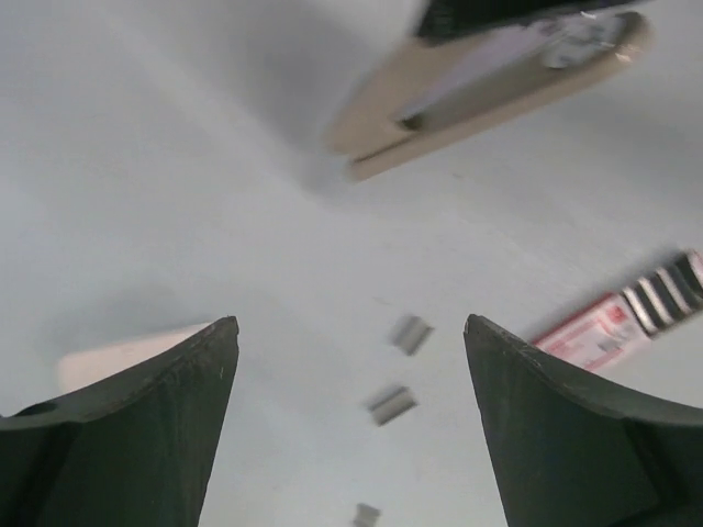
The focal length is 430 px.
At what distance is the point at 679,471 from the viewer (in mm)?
54

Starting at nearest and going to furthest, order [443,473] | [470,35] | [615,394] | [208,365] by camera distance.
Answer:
[615,394], [208,365], [470,35], [443,473]

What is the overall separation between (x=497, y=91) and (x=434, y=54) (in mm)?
35

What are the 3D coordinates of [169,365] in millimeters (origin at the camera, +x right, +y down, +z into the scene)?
(-45, 24, 104)

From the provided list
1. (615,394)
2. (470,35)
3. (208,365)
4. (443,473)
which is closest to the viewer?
(615,394)

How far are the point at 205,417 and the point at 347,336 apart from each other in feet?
0.617

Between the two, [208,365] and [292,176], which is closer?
[208,365]

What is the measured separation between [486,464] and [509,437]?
21.5cm

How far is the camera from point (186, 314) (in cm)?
30.9

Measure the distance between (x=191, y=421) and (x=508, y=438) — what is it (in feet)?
0.272

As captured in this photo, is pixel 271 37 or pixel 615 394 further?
pixel 271 37

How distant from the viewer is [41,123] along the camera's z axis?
32.0 cm

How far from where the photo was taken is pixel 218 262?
0.310m

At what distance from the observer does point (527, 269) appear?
11.92 inches

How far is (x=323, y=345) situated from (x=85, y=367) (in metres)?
0.153

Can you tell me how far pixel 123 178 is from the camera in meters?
0.316

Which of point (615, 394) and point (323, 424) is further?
point (323, 424)

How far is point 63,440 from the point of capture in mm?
65

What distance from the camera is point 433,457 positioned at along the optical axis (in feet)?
0.982

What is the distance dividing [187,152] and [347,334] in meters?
0.178

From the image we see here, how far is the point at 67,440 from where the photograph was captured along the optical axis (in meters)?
0.065

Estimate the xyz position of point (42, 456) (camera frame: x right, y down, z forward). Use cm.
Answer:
(-4.5, 2.7, 6.1)

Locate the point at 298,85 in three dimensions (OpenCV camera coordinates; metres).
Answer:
(-0.042, -0.134, 0.315)
